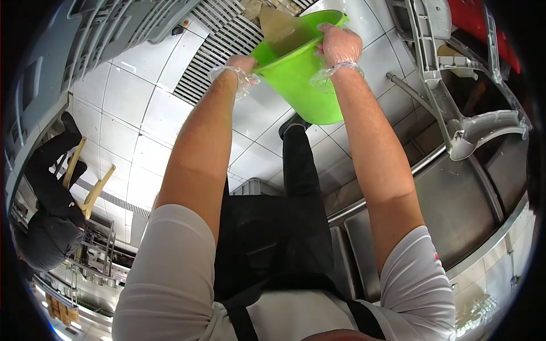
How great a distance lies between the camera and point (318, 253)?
17.46 inches

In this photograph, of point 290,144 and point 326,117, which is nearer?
point 326,117

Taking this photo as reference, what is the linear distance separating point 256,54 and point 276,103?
0.324 metres

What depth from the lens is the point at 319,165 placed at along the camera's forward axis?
1.211 metres

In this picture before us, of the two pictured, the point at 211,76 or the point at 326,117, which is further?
the point at 326,117

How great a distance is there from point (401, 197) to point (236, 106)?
0.787 metres

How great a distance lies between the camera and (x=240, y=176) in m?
1.152

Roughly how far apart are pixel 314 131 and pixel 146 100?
0.897 m

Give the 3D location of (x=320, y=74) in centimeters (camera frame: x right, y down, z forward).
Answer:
(7.6, -15.5, 24.3)

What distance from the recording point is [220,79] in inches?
11.30

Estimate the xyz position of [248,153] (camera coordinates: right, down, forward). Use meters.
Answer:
(-0.146, -0.104, 1.015)

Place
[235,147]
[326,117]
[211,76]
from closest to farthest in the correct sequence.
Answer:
[211,76], [326,117], [235,147]

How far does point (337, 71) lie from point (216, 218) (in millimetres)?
283

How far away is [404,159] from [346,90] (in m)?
0.139

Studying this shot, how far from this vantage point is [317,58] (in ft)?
0.916

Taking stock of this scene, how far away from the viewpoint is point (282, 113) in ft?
2.652

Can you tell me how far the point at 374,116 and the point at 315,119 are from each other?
28.9 cm

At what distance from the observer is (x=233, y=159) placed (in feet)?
3.417

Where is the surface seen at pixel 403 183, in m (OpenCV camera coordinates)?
(0.191, 0.018, 0.205)

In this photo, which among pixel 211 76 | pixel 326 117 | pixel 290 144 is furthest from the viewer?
pixel 290 144

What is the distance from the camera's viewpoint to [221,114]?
25.0cm

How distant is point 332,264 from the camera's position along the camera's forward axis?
1.497 feet

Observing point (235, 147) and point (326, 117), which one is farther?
point (235, 147)
